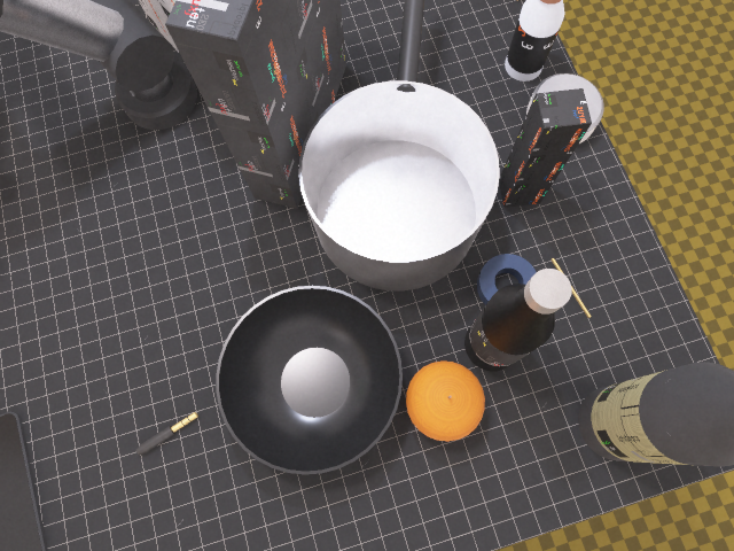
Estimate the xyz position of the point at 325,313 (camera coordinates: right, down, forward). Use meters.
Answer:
(-0.046, 0.042, 0.621)

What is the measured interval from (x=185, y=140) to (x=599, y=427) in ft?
1.89

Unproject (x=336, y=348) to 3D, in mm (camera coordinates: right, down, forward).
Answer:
(-34, 80, 629)

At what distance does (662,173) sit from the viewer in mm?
1535

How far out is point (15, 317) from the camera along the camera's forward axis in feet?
2.15

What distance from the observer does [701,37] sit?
1.66 m

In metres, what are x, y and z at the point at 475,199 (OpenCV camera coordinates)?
(0.127, -0.090, 0.670)

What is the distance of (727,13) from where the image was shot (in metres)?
1.68

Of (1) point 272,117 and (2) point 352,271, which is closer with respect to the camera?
(1) point 272,117

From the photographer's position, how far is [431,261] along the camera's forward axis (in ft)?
1.82

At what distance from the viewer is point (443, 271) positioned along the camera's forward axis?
0.62 metres

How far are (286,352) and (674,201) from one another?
129.5 centimetres

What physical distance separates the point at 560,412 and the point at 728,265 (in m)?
1.12

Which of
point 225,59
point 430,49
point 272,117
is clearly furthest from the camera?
point 430,49

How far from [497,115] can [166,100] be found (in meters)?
0.41

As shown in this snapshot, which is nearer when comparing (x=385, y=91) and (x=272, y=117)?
(x=272, y=117)

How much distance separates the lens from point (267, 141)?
1.757 feet

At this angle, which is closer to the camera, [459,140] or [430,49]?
[459,140]

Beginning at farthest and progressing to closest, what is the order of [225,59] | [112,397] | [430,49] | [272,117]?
[430,49], [112,397], [272,117], [225,59]

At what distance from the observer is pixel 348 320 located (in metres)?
0.62

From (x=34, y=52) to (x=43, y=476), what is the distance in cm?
54.2

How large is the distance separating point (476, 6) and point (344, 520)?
657mm

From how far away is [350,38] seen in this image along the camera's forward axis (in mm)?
752
